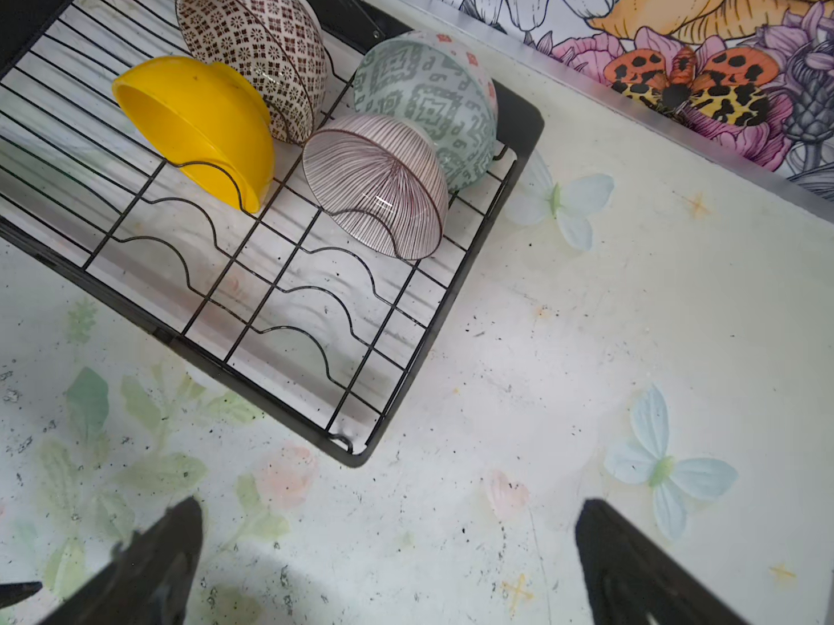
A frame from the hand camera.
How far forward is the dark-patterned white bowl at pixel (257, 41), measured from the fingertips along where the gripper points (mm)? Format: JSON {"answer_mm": 238}
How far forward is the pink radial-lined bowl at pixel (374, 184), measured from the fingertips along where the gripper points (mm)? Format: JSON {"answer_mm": 260}
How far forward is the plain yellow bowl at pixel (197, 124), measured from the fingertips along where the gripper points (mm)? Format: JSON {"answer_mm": 186}
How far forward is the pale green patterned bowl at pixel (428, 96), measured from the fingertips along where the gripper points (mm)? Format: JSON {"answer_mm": 227}
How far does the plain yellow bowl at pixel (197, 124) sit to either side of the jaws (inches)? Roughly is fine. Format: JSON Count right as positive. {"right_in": -4}
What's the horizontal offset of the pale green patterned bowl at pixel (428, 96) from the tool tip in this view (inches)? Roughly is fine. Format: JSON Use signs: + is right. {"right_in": 1}
